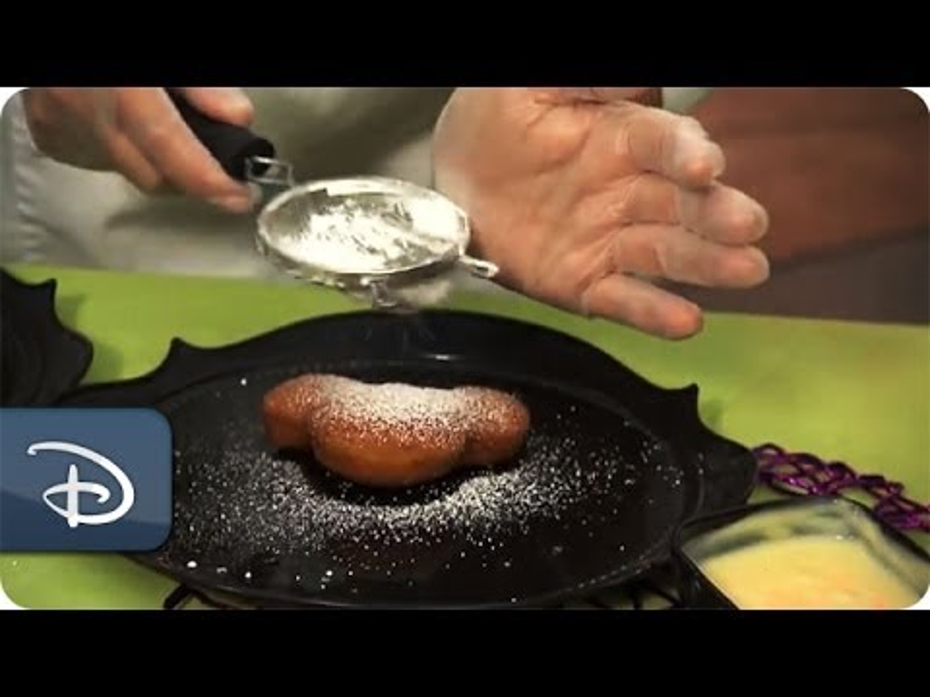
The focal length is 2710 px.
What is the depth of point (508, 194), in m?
1.056
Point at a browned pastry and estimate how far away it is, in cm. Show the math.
Position in the image: (394, 426)
Opposite edges: (264, 419), (526, 436)
Apparent size = sqrt((526 - 264)**2 + (436 - 419)**2) = 263 px
Physical size ~ 10.1 cm
Depth = focal length * physical size / apparent size = 2710 * 10.1 / 263 = 104.1 cm
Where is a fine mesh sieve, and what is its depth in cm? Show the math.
Position in the image: (343, 221)
Opposite edges: (173, 97), (491, 275)
Apparent size = sqrt((491 - 173)**2 + (275 - 97)**2) = 364 px
Physical size ~ 14.1 cm
Depth = focal length * physical size / apparent size = 2710 * 14.1 / 364 = 105.0 cm
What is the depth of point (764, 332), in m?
1.053
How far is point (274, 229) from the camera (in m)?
1.054
